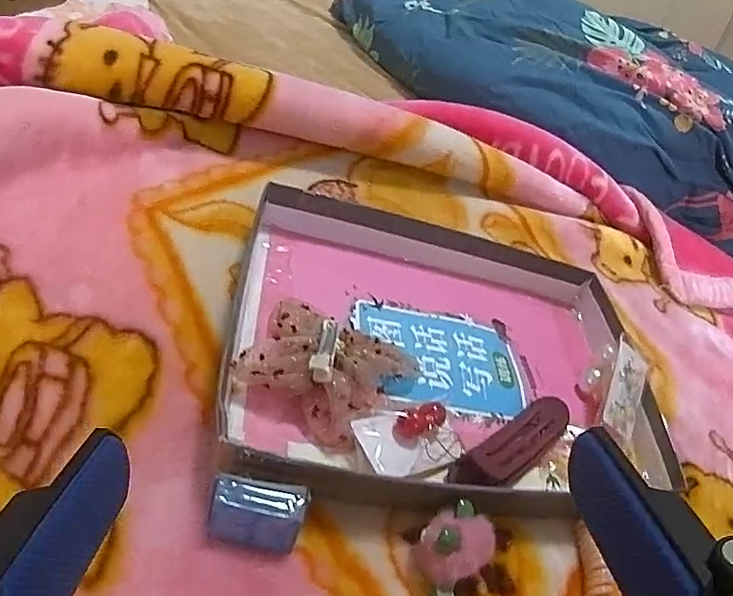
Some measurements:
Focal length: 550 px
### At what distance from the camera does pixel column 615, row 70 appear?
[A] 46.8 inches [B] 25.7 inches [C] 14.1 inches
B

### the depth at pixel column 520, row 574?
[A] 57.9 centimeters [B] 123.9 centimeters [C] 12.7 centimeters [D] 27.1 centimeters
D

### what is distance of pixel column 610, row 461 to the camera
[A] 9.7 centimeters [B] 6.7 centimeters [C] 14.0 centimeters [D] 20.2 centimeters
A

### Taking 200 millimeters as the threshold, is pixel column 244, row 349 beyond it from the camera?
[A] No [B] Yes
B

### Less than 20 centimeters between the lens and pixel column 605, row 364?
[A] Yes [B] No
B

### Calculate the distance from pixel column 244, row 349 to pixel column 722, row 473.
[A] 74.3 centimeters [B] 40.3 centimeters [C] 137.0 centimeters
B

